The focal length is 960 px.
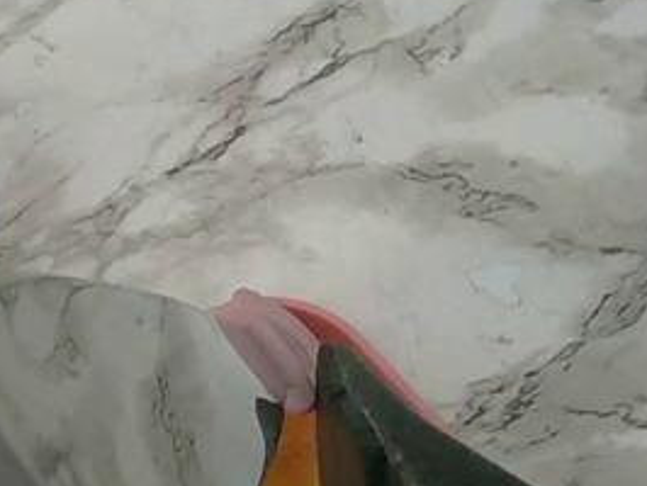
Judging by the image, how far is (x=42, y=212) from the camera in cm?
30.5

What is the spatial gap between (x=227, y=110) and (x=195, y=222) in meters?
0.04

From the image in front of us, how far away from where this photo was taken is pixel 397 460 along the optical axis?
97 millimetres

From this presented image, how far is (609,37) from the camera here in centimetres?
31.8

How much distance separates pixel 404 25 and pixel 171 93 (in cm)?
8.3

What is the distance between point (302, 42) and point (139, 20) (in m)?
0.06

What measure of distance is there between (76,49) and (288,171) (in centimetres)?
9.7

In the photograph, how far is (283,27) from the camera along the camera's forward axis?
0.33m

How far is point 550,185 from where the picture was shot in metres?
0.29

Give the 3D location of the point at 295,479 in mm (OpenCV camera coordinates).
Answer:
(-7, 57, 231)

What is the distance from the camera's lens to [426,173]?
299mm

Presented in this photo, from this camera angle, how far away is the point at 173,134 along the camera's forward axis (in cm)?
31.5

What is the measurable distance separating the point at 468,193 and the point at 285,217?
0.06 metres

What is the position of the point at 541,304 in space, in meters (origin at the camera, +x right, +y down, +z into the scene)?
(0.060, 0.017, 0.275)

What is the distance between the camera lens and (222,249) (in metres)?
0.29

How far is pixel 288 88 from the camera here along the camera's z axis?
32.1 cm

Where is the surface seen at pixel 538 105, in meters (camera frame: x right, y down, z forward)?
(0.067, -0.043, 0.308)

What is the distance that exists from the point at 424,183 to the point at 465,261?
0.096 feet
